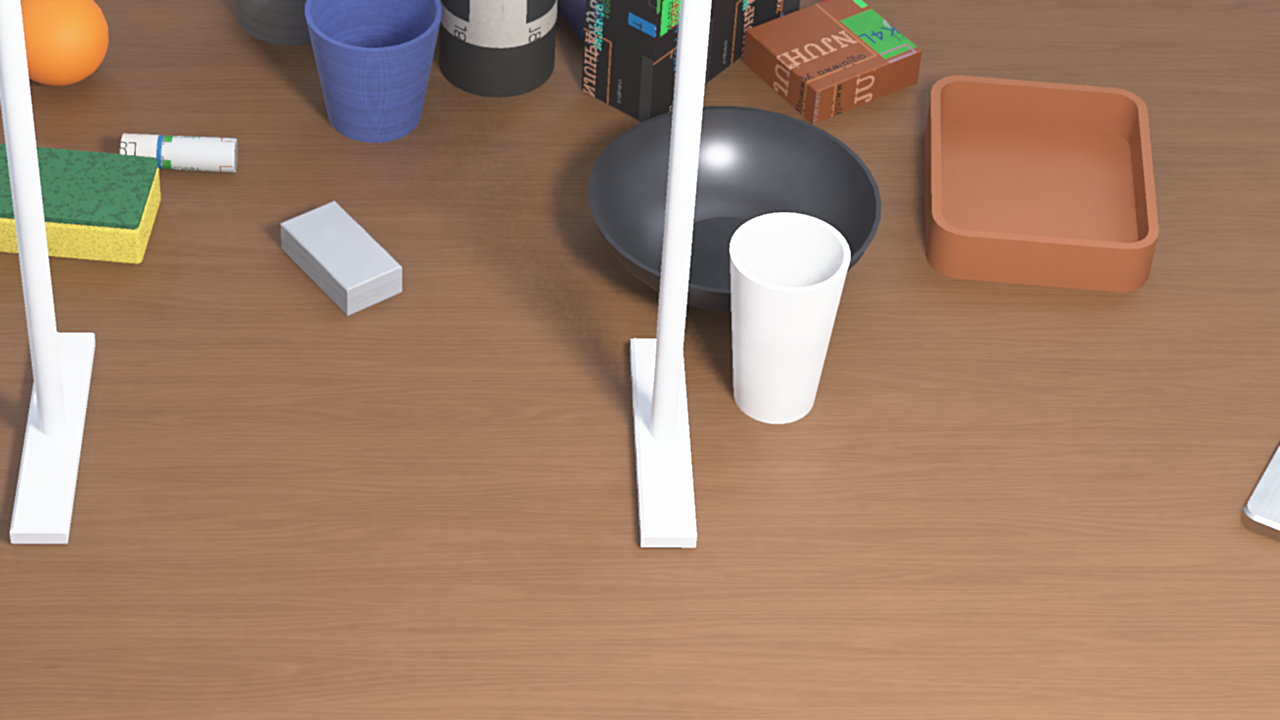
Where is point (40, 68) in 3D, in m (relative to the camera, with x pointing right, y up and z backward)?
(-0.376, 0.183, -1.879)

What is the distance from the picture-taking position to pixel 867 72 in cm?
192.1

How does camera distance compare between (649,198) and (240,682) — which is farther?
(649,198)

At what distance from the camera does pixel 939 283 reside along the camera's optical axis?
181.3 cm

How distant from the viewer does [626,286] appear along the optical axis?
1.797 m

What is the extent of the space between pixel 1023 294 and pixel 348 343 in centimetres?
40.8

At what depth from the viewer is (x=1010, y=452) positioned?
170.8 cm

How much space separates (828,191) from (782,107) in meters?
0.119

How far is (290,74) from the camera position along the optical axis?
6.340ft

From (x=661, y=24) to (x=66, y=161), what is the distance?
1.228 ft

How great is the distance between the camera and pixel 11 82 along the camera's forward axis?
4.904 feet

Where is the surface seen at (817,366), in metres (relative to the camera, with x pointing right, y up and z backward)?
(0.100, -0.004, -1.694)

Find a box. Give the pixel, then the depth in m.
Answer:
[831, 57], 1.929 m

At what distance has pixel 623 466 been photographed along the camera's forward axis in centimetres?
168.4

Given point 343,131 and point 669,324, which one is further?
point 343,131

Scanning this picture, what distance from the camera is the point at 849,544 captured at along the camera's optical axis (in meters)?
1.648

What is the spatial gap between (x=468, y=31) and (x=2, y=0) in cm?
48.0

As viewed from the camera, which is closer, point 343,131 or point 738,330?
point 738,330

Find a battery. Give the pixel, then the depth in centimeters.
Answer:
(184,151), 184.1 centimeters
